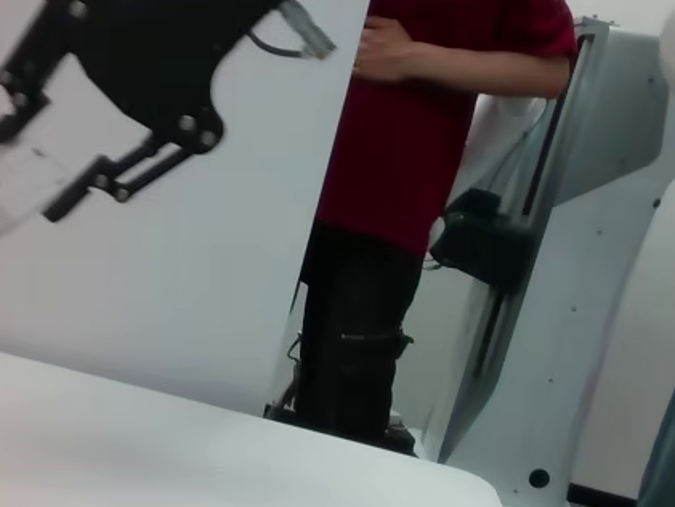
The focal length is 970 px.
depth reading for the point at column 573, row 323 (feet) ... 6.8
the point at column 590, row 64 z distance from camera (feet) ... 6.5
the point at column 507, row 191 depth (feet) ... 6.7
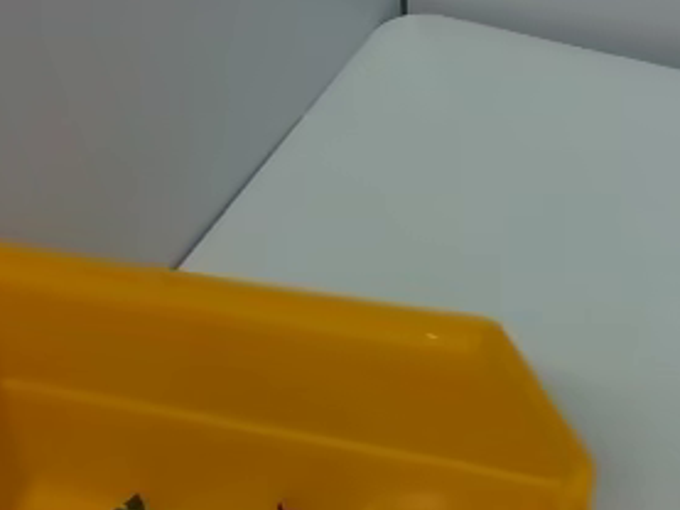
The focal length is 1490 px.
depth reading for the point at column 283, row 449 (feet) ... 1.7
the point at column 28, row 101 z distance from camera (feet) ... 1.7
the point at column 101, row 175 depth (feet) ... 1.9
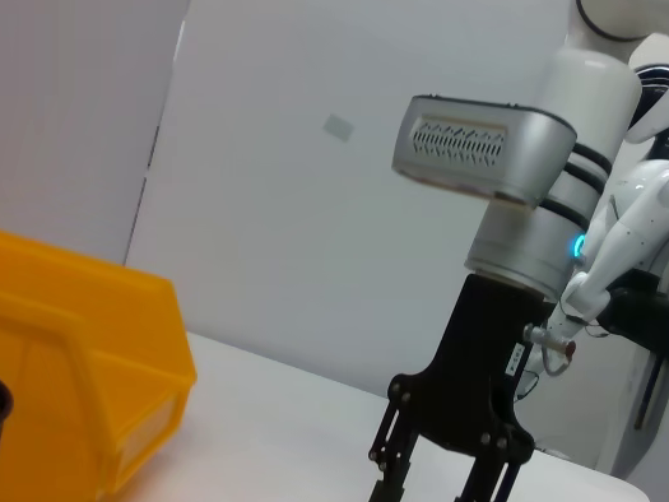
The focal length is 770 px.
depth reading for the point at column 526, row 410 (feet) ... 7.8
the point at column 441, row 483 z distance from camera (feet) ... 2.1
the point at column 617, row 348 depth (feet) ... 6.9
